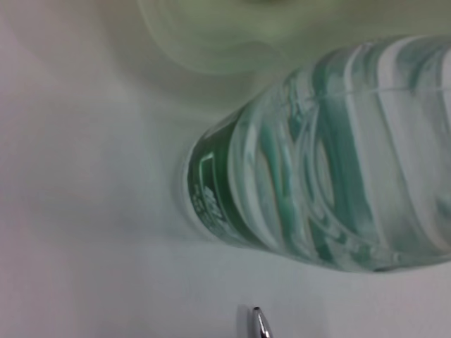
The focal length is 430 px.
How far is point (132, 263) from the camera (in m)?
0.20
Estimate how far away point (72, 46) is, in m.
0.20
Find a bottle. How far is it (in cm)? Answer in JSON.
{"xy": [326, 174], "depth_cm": 9.2}
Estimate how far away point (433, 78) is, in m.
0.08
